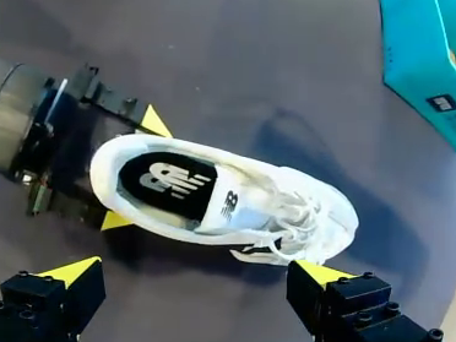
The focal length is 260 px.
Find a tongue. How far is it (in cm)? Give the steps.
Pixel: (238, 205)
Endpoints: (230, 231), (247, 179)
Size in the image = √((247 − 230)² + (231 − 179)²) = 55 px
Actual size ≈ 4.1 cm
Distance from the camera = focal length × actual size ÷ size in the image = 260 × 4.1 ÷ 55 = 19.4 cm
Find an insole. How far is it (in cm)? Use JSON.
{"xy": [173, 183], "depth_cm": 23.4}
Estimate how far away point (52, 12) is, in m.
0.24
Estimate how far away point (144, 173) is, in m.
0.23
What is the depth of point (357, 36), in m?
0.32
